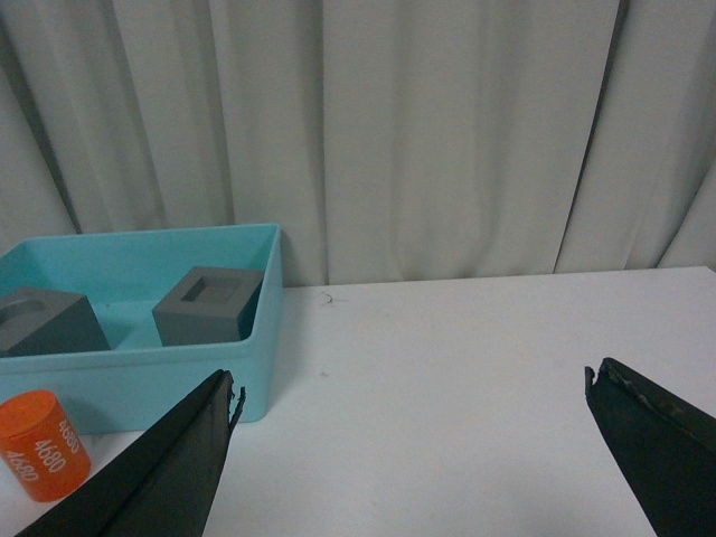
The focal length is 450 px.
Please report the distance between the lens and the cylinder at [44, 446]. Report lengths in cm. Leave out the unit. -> 33.6
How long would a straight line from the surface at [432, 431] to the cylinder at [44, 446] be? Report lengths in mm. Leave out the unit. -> 319
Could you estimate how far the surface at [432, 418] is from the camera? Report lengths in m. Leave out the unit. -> 0.428
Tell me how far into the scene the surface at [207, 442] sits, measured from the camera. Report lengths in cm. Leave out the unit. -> 8.6
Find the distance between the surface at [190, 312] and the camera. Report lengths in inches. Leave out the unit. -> 17.0
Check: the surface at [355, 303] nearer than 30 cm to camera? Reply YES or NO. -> NO
